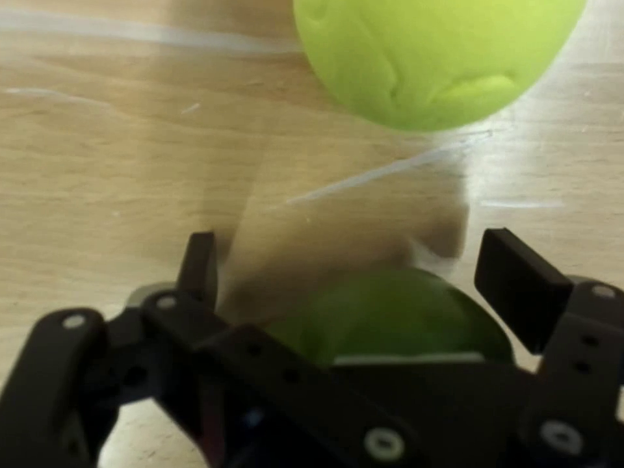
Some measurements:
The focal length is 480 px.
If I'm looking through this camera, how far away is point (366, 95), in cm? 10.3 centimeters
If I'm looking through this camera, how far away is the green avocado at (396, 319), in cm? 12.2 centimeters
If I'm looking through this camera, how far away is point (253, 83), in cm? 13.4 centimeters
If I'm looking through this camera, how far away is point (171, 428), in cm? 17.6 centimeters
